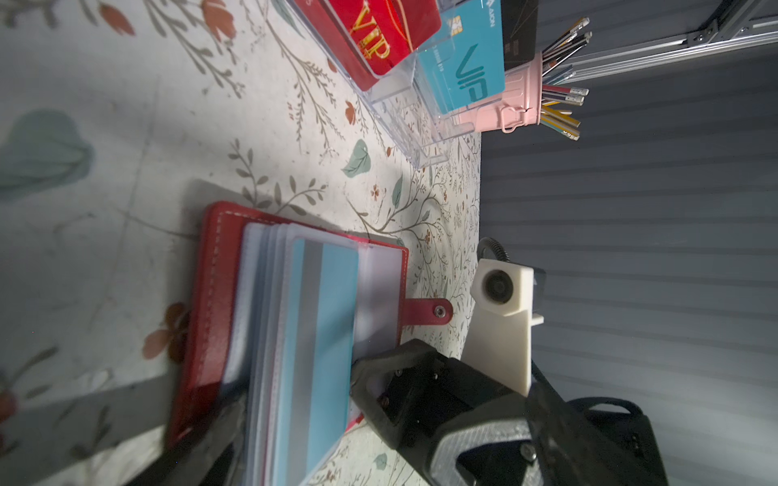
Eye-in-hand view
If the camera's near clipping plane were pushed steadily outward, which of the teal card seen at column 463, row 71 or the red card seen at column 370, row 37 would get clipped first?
the red card
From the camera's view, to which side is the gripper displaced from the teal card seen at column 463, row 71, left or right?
left
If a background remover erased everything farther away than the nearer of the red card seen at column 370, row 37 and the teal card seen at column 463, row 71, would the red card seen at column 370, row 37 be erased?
no
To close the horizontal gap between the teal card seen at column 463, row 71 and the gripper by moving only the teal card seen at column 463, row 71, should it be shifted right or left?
left
